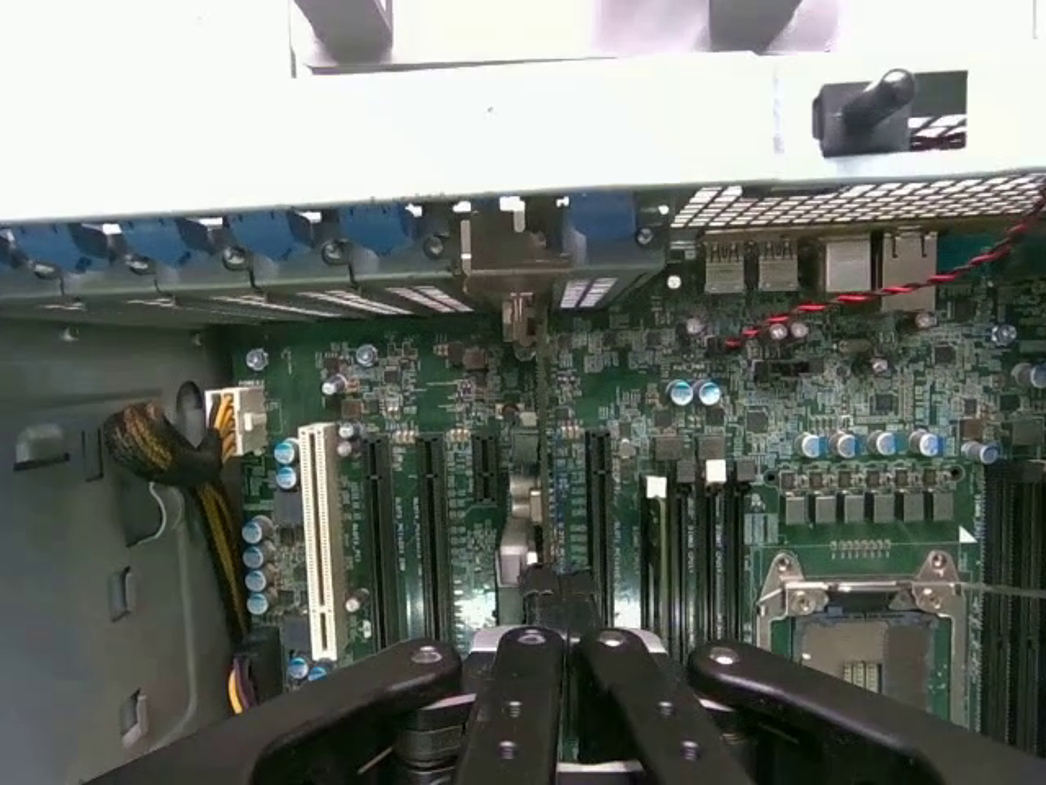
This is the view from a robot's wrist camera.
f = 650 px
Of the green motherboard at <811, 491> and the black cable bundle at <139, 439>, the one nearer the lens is the black cable bundle.
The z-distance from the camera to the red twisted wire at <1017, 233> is 8.1 in.
